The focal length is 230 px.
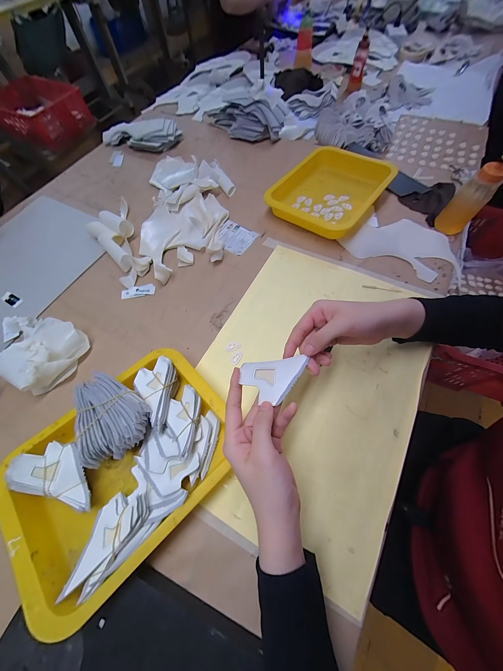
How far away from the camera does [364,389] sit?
0.345 m

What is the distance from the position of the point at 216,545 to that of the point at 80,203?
738mm

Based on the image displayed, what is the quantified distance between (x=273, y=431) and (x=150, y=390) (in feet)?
0.589

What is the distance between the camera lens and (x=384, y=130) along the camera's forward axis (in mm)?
634

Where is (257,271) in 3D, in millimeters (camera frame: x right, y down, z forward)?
(12, -123, 450)

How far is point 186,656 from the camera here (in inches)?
8.89

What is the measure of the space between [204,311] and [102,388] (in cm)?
19.6

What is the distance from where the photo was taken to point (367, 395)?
0.341 meters

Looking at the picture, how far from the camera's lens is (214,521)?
0.290 metres

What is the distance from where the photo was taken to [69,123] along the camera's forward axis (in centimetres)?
142.6

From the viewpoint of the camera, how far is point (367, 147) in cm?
64.2

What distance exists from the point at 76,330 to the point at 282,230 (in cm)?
42.6

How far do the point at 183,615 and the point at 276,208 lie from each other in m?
0.594

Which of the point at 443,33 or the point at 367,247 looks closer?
the point at 367,247

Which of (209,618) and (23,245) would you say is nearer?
(209,618)

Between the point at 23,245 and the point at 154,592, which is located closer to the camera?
the point at 154,592

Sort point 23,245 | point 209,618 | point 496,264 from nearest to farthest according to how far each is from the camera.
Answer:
point 209,618
point 23,245
point 496,264

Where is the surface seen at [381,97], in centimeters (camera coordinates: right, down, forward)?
(44.4, -80.8, 79.0)

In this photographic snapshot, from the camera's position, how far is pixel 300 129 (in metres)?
0.729

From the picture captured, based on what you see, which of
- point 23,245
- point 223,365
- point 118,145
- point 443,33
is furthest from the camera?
point 443,33

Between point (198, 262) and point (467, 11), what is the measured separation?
162.2 centimetres

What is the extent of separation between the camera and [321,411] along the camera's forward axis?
33.9 centimetres

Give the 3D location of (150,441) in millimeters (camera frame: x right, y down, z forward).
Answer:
(-136, 143, 315)
